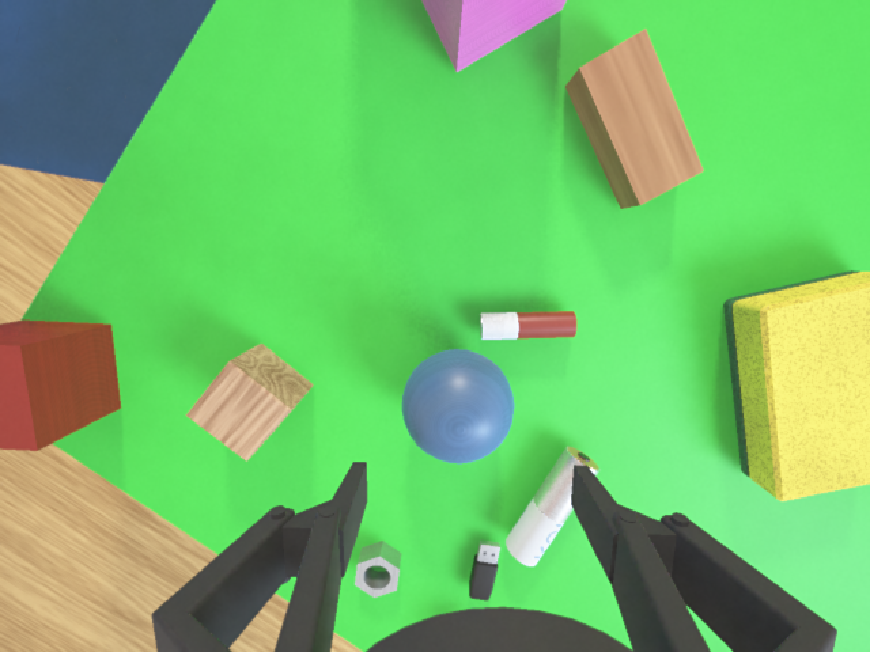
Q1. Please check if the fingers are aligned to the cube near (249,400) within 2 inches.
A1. Nope

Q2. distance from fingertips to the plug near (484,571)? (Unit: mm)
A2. 131 millimeters in a straight line.

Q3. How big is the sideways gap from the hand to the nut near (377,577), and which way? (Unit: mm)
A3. Estimate: 51 millimeters to the left.

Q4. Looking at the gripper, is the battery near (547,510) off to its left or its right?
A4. Pretty sure it's right.

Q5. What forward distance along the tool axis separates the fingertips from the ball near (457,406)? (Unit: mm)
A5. Estimated 29 millimeters.

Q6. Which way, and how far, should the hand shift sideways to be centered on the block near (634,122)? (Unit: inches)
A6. Roughly 3.0 inches to the right for the block near (634,122).

